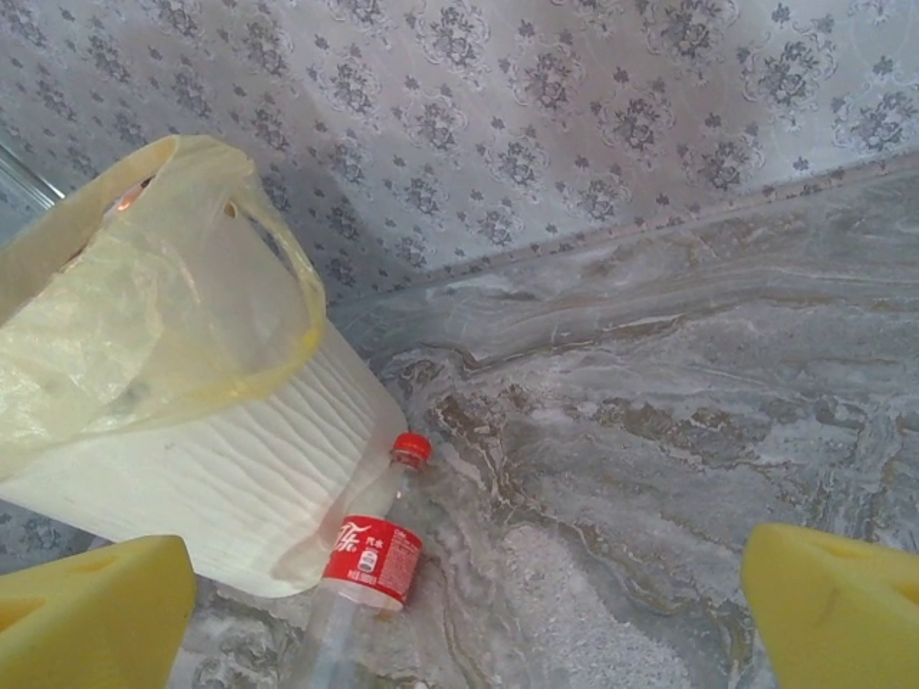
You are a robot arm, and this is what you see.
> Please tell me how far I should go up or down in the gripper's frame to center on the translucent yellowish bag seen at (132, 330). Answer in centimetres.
4.0 centimetres down
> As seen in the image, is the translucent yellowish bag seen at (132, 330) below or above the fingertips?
Above
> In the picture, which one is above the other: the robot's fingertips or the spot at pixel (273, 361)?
The spot at pixel (273, 361)
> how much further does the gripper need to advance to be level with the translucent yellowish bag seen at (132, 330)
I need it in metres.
Roughly 0.186 metres
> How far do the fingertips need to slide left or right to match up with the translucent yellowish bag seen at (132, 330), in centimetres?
16.4 centimetres left
